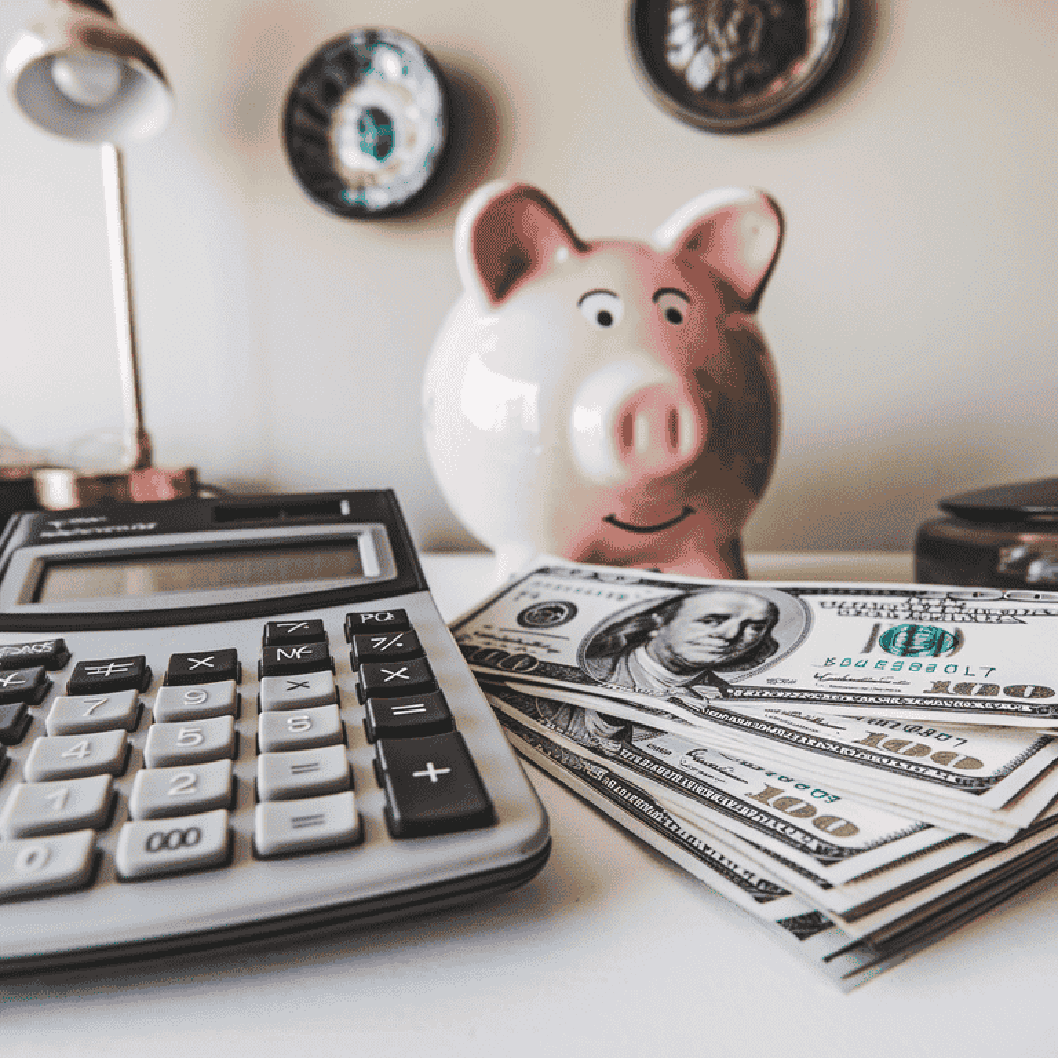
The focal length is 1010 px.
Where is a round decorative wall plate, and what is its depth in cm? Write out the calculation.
Position in the image: (367, 123)
Edges: (347, 216), (386, 29)
Size in the image = √((386 - 347)² + (216 - 29)²) = 191 px
Actual size ≈ 11.3 cm
Distance = focal length × actual size / size in the image = 1010 × 11.3 / 191 = 59.8 cm
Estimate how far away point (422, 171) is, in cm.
59.3
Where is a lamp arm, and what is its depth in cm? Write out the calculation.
Position in the image: (124, 314)
Edges: (110, 143), (138, 469)
Size in the image = √((138 - 110)² + (469 - 143)²) = 327 px
Actual size ≈ 18.8 cm
Distance = focal length × actual size / size in the image = 1010 × 18.8 / 327 = 58.1 cm
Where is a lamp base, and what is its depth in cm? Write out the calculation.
Position in the image: (112, 486)
Edges: (35, 489), (197, 482)
Size in the image = √((197 - 35)² + (489 - 482)²) = 162 px
Actual size ≈ 8.5 cm
Distance = focal length × actual size / size in the image = 1010 × 8.5 / 162 = 53.0 cm
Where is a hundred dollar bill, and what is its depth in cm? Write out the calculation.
Position in the image: (734, 792)
Edges: (491, 701), (912, 854)
Size in the image = √((912 - 491)² + (854 - 701)²) = 448 px
Actual size ≈ 12.4 cm
Distance = focal length × actual size / size in the image = 1010 × 12.4 / 448 = 28.0 cm
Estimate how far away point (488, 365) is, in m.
0.447
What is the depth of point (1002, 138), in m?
0.559
